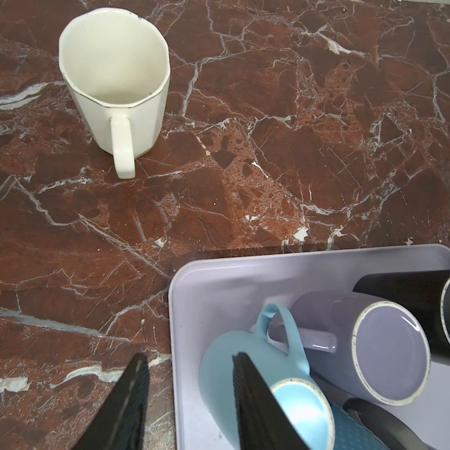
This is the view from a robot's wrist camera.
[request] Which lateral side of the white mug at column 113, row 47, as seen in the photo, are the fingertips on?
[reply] Right.
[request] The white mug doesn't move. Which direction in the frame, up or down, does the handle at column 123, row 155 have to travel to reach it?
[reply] Up.
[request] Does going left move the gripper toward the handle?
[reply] Yes.
